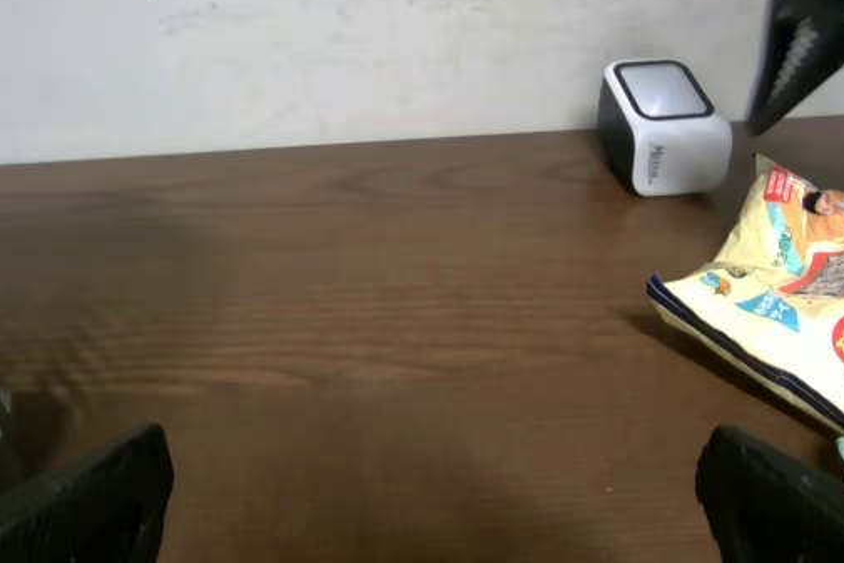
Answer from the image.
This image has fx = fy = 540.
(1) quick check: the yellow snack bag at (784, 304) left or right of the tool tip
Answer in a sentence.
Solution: That's right.
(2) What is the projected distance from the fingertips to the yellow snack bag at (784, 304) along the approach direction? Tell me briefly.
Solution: Roughly 7.7 in ahead of the tips.
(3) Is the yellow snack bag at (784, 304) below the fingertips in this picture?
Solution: No.
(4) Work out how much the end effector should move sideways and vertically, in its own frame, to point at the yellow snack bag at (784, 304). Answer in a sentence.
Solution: You'd move 8.0 in right and 3.3 in down.
